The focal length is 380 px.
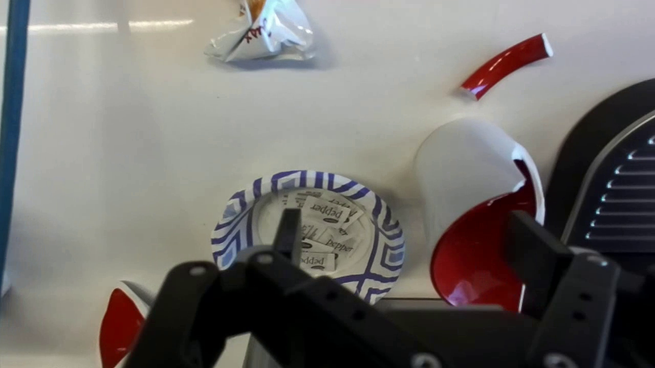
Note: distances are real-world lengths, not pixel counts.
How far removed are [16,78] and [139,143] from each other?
9.2 cm

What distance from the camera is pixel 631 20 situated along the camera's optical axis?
23.1 cm

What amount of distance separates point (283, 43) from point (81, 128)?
0.17 m

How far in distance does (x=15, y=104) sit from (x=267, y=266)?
0.624 ft

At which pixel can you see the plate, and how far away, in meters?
[389,250], 0.293 meters

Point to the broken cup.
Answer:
(474, 215)

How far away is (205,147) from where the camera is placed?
28.7cm

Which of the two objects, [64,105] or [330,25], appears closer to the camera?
[330,25]

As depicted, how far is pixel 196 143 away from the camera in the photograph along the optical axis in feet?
0.94

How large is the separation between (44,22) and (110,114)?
0.218ft

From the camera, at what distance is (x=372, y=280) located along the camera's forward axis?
317 mm

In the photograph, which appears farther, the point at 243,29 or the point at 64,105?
the point at 64,105

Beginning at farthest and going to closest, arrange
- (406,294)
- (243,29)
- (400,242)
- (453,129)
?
(406,294) > (400,242) > (453,129) > (243,29)

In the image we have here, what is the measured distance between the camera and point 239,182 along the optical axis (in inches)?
11.92

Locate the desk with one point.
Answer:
(332, 118)

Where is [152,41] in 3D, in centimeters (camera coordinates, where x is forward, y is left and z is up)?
(24.7, 11.6, 9.4)

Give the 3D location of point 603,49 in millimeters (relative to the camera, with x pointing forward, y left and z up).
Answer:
(240, -175, 87)

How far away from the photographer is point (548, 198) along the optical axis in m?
0.29

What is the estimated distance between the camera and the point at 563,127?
0.27 m

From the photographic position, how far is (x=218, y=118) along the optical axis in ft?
0.90

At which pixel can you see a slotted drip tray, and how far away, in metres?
[624, 199], 0.251 metres
